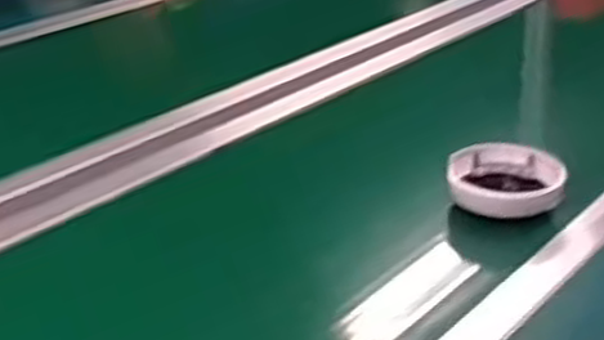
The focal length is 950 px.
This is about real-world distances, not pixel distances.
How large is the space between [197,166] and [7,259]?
238mm

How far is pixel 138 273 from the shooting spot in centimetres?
109.6

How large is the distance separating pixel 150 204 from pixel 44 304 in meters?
0.168

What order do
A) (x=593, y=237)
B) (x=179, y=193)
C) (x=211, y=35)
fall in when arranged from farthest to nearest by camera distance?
(x=211, y=35) → (x=179, y=193) → (x=593, y=237)

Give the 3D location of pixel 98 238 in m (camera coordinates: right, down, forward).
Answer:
(-0.227, 0.077, 1.091)

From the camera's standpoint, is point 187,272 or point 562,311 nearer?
point 562,311

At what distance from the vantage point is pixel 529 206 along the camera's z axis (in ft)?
2.950

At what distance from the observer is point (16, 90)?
2.211 metres

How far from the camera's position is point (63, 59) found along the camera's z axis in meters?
2.196

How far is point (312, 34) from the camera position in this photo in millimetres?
2246

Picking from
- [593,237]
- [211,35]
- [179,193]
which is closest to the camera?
[593,237]

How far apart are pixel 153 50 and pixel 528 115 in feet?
2.862

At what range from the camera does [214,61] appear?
7.181 ft

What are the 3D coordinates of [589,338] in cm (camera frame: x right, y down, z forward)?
(27.1, 15.9, 88.5)

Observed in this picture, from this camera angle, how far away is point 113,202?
108.2 centimetres

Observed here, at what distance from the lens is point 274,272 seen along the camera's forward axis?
106.3 centimetres

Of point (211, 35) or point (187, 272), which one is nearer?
point (187, 272)

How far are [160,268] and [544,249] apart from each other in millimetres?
439

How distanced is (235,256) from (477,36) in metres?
0.839

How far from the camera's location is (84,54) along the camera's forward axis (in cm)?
219.5

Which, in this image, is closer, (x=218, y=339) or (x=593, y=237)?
(x=593, y=237)

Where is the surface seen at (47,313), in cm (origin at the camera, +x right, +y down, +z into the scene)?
(-28.7, 16.2, 110.6)

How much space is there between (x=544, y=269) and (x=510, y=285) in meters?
0.036
